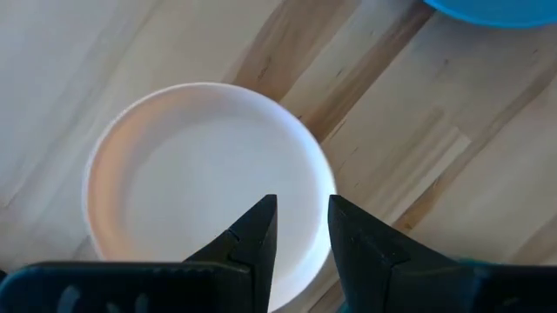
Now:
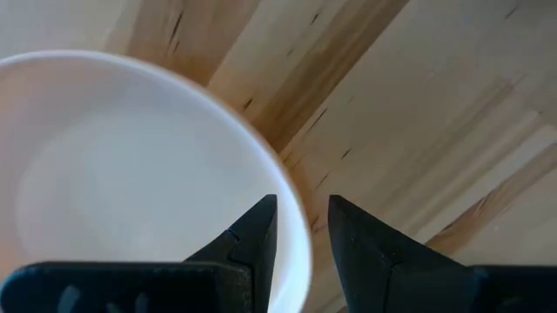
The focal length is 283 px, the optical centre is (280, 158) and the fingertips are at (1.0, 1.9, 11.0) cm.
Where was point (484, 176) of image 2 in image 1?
[435, 165]
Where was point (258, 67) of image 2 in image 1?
[308, 95]
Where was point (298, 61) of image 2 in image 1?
[330, 93]
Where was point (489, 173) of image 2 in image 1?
[437, 163]
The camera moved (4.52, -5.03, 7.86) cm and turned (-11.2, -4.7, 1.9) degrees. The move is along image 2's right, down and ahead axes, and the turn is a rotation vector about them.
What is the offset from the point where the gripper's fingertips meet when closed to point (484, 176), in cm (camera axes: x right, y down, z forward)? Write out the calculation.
Match in image 1: (435, 165)
Lens distortion: small
Without the rotation = (435, 165) rotated by (11.2, 4.7, -1.9) degrees = (469, 102)
Parallax in y = 102 - 176 = -74 px
Pixels from centre = 102 - 158 = -56 px
Depth = (focal length * move down - pixels from centre * move ahead) / parallax = (283 * (-5.03) - (-56) * 7.86) / (-74) = (-1423.49 - (-440.16)) / (-74) = -983.33 / (-74) = 13.3 cm
Right of the camera: about 9.8 cm
Down from the camera: about 0.9 cm
From the fingertips = (right, down, depth) - fingertips = (9.8, 0.9, 13.3) - (1.0, 1.9, 11.0) = (8.8, -1.0, 2.3) cm
Would the fingertips close on that exact spot? no
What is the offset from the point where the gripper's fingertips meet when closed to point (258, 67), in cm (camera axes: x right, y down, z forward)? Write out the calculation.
Match in image 1: (308, 95)
Lens distortion: small
Without the rotation = (308, 95) rotated by (11.2, 4.7, -1.9) degrees = (331, 31)
Parallax in x = 331 - 258 = 73 px
Pixels from centre = 331 - 280 = 51 px
Depth = (focal length * move right - pixels from centre * move ahead) / parallax = (283 * 4.52 - 51 * 7.86) / 73 = (1279.16 - 400.86) / 73 = 878.3 / 73 = 12.0 cm
Right of the camera = (x - centre x) * depth / focal length = (258 - 280) * 12.0 / 283 = -0.9 cm
Down from the camera = (y - centre y) * depth / focal length = (67 - 158) * 12.0 / 283 = -3.9 cm
From the fingertips = (right, down, depth) - fingertips = (-0.9, -3.9, 12.0) - (1.0, 1.9, 11.0) = (-1.9, -5.8, 1.0) cm
Would the fingertips close on that exact spot? no
